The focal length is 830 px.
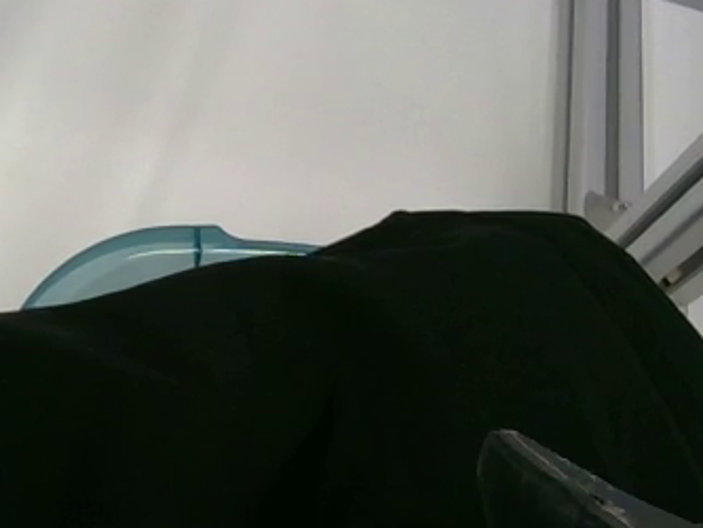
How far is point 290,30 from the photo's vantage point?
541 millimetres

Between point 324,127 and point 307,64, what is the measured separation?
4.9 cm

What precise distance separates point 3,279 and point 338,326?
251mm

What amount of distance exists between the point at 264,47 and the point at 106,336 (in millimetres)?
345

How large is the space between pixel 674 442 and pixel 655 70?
0.42 metres

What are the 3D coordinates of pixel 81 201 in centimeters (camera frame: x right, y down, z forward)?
(-14.9, -3.5, 44.8)

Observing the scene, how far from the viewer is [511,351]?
9.55 inches

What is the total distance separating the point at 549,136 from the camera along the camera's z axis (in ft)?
1.80

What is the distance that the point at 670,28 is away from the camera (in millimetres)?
622

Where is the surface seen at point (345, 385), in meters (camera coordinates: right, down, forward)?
(-0.002, 0.034, 0.233)

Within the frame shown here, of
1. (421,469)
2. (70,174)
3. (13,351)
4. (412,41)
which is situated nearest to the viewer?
(13,351)

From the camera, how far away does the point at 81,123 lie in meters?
0.47

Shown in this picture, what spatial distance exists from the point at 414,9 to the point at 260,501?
433 mm

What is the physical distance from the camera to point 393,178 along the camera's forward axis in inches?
19.87

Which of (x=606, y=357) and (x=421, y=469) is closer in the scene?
(x=421, y=469)

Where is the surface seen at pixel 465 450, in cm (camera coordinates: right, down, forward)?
(3.1, 5.1, 22.8)

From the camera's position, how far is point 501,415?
23.3 centimetres

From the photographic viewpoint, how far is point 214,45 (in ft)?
1.71

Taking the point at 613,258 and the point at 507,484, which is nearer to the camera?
the point at 507,484

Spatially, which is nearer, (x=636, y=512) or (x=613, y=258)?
(x=636, y=512)

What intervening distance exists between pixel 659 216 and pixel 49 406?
0.940 feet

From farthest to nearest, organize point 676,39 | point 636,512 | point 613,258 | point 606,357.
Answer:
point 676,39
point 613,258
point 606,357
point 636,512

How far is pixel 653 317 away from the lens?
0.26 m
